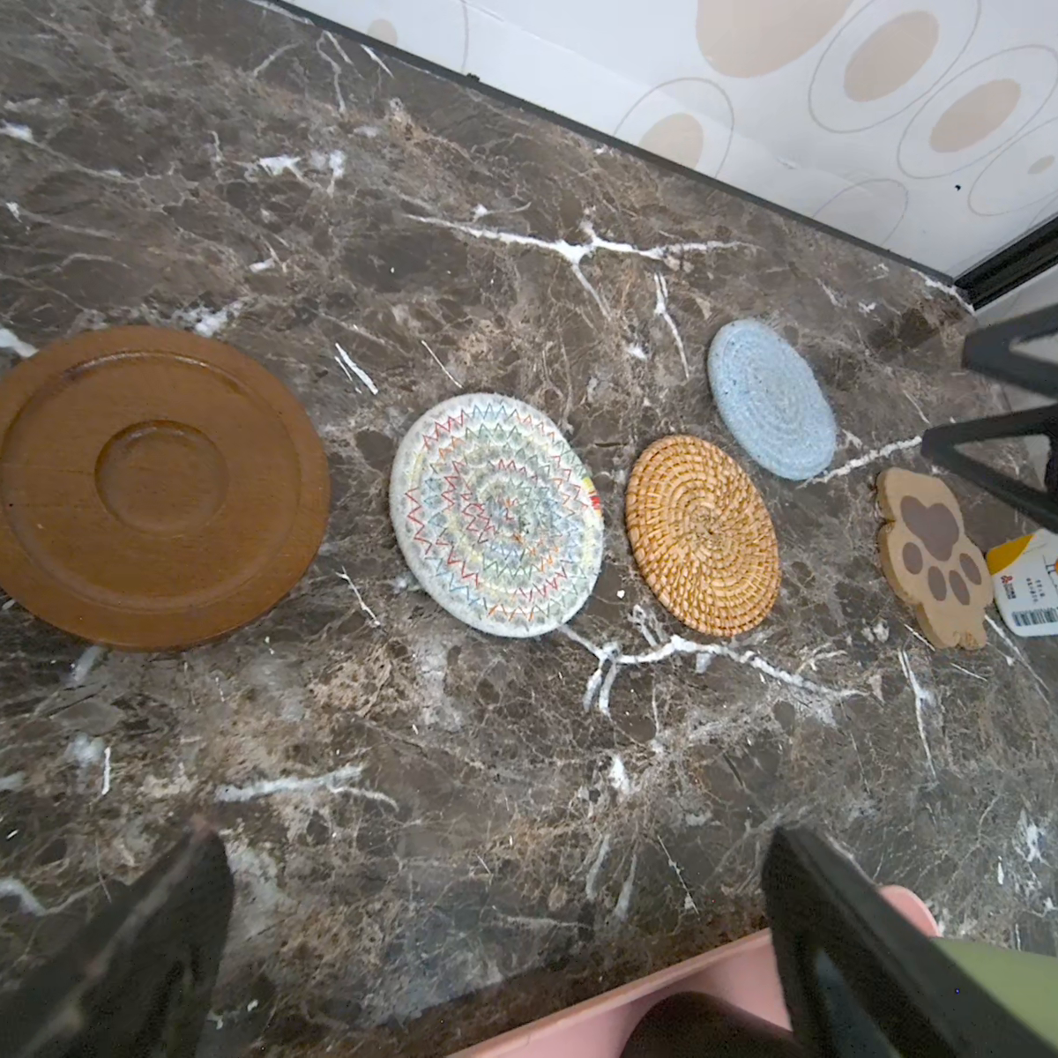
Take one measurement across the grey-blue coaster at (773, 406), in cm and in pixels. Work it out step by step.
Actual size ≈ 10.7 cm
Edges: (731, 322), (808, 478)
Size in the image = √((808 − 731)² + (478 − 322)²) = 174 px
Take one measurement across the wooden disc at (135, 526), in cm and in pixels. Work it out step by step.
Actual size ≈ 10.7 cm
Edges: (112, 645), (175, 330)
Size in the image = √((175 − 112)² + (645 − 330)²) = 321 px
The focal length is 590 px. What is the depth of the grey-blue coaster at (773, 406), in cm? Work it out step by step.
Depth = focal length × actual size ÷ size in the image = 590 × 10.7 ÷ 174 = 36.3 cm
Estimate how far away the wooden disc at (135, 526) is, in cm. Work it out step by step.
Depth = focal length × actual size ÷ size in the image = 590 × 10.7 ÷ 321 = 19.7 cm
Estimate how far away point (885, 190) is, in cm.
52.6
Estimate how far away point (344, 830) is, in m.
0.20
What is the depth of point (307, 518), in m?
0.22
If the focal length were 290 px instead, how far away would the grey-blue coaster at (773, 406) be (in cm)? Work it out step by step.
Depth = focal length × actual size ÷ size in the image = 290 × 10.7 ÷ 174 = 17.8 cm
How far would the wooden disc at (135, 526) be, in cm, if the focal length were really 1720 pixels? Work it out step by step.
Depth = focal length × actual size ÷ size in the image = 1720 × 10.7 ÷ 321 = 57.3 cm
